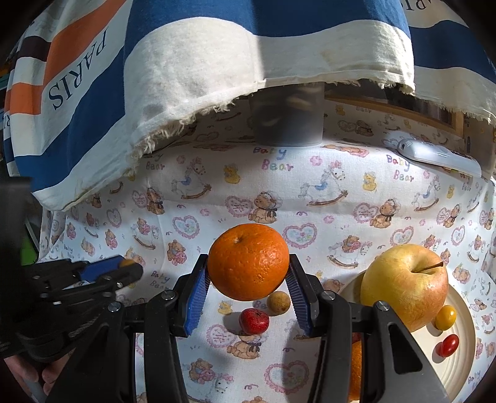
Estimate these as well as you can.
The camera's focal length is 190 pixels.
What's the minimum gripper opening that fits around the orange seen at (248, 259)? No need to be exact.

45 millimeters

